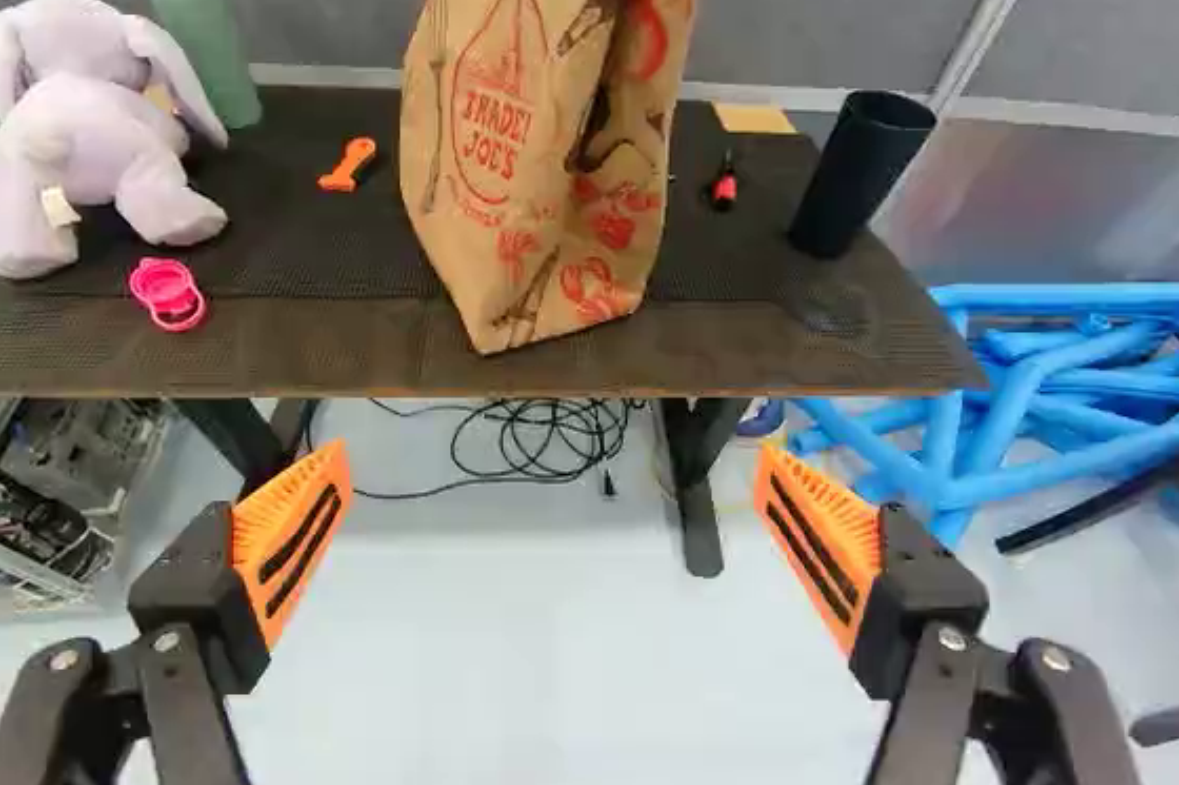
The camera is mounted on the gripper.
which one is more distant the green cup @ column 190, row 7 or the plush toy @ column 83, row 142 the green cup
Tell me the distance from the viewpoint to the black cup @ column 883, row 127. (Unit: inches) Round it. 19 inches
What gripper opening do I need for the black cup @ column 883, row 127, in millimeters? 83 millimeters
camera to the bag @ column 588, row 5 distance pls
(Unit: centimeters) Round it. 29 centimeters
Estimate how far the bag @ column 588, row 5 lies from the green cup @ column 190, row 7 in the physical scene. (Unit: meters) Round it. 0.60 meters
